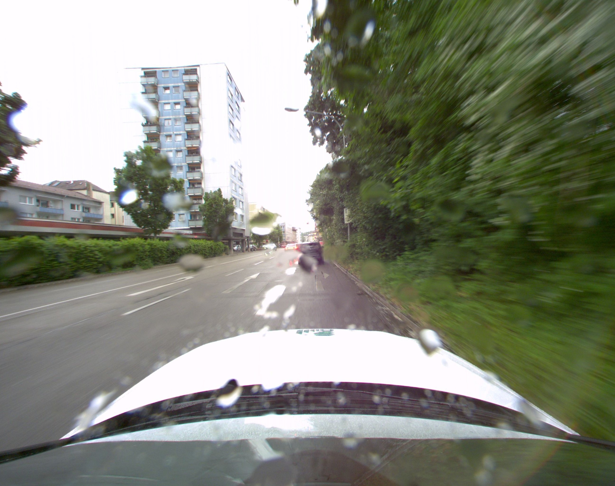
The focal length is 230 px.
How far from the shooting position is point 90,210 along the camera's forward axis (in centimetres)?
5020

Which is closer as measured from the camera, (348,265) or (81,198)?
(348,265)

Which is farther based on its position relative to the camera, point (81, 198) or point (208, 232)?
point (81, 198)

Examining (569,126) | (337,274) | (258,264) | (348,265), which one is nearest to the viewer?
(569,126)

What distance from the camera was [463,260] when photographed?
3968 mm

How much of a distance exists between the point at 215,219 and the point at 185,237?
6079 mm

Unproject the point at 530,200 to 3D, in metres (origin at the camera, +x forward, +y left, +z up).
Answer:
(2.22, -2.11, 0.39)

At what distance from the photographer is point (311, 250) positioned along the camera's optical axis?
15318mm

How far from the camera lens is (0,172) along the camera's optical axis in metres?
9.99

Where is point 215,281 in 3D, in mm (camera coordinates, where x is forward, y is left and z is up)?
(9767, 4087, -1655)

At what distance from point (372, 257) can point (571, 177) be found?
24.8ft

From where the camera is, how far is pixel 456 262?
12.6 feet

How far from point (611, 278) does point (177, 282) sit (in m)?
11.4

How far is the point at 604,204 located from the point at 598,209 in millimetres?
45

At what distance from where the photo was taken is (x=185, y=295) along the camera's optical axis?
23.1 feet

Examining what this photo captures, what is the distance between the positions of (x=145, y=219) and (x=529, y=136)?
84.8 feet

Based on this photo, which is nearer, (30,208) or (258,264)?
(258,264)

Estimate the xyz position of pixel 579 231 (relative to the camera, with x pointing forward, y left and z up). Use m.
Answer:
(2.14, -2.50, 0.09)

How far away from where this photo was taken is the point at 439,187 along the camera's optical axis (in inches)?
151

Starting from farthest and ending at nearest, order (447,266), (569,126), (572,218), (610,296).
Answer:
(447,266), (572,218), (610,296), (569,126)

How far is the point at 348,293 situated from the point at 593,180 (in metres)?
5.58

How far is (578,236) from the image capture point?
7.10ft

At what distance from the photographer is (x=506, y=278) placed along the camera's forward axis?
9.70ft
